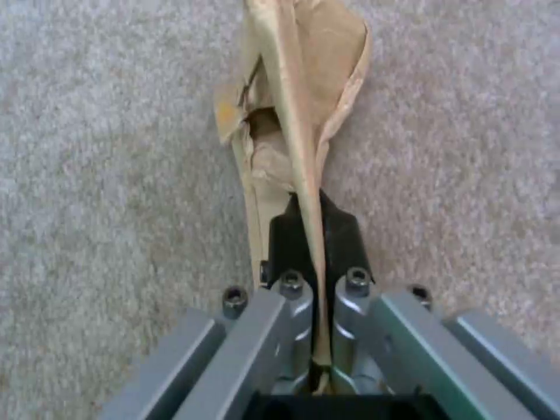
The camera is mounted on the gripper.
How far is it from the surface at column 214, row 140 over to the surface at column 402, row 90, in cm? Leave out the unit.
9.6
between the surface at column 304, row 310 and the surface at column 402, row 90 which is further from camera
surface at column 402, row 90
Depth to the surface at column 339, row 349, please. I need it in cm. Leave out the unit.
9.5
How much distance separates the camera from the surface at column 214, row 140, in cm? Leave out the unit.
13.6
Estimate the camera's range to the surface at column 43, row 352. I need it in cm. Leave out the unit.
11.7
